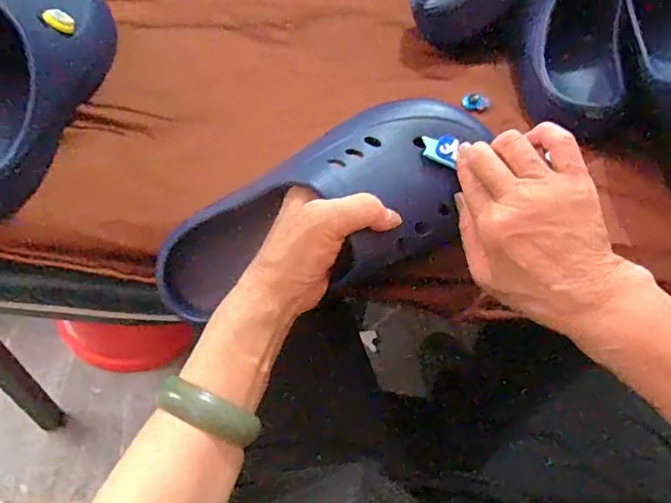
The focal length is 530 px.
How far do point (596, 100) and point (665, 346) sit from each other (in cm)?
27.5

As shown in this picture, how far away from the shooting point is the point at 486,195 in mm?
322

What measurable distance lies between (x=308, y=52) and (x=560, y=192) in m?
0.326

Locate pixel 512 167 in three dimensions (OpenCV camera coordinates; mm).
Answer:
(105, -50, 311)

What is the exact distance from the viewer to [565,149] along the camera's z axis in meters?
0.313

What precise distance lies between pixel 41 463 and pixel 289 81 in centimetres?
76.7

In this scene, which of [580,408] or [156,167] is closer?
[580,408]

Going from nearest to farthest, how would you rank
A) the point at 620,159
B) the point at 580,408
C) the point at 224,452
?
the point at 224,452 → the point at 580,408 → the point at 620,159

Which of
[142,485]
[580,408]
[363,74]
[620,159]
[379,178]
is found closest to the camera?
[142,485]

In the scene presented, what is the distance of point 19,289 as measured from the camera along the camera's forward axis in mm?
641

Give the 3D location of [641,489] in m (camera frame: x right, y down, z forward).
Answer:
(0.214, 0.166, 0.368)

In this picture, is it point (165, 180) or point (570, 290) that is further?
point (165, 180)

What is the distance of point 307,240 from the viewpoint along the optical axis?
0.307 metres

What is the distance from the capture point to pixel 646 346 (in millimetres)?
283

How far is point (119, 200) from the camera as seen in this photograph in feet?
1.474

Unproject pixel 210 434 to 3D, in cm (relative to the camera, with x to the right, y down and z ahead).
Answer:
(-7.2, 10.5, 30.2)

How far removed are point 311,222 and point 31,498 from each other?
83.1cm

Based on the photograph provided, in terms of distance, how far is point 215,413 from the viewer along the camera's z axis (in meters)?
0.306

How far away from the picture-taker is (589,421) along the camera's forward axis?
1.309 ft

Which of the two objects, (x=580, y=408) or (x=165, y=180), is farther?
(x=165, y=180)

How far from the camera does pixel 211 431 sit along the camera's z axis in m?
0.303

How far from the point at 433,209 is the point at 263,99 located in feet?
0.751

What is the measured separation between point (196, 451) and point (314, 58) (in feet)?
1.277
